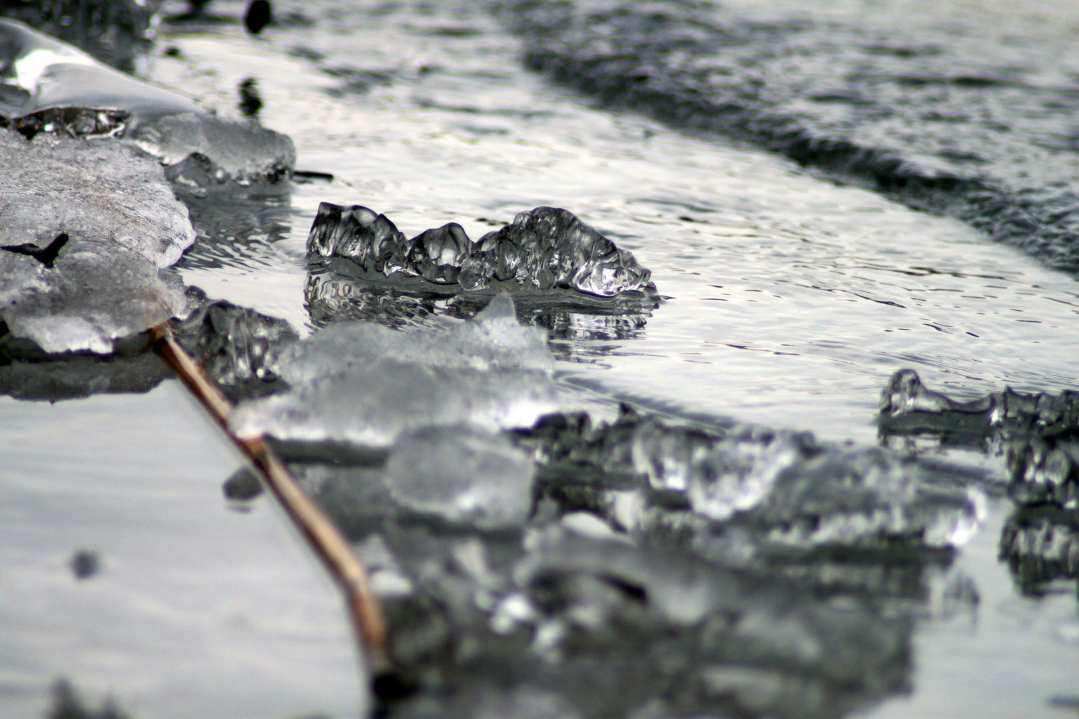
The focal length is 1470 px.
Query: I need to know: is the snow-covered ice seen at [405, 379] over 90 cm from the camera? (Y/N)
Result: N
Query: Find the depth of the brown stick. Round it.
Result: The brown stick sits about 45 cm away.
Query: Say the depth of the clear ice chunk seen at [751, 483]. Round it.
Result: Approximately 47 cm.
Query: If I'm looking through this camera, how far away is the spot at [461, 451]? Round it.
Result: That's 46 cm.
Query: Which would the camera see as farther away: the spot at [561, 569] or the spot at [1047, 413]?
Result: The spot at [1047, 413] lies farther out.
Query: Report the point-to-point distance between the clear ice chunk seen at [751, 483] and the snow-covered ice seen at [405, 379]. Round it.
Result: roughly 12 cm
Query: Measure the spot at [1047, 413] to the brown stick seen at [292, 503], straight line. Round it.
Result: 29 cm
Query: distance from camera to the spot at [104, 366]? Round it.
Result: Estimated at 58 cm.
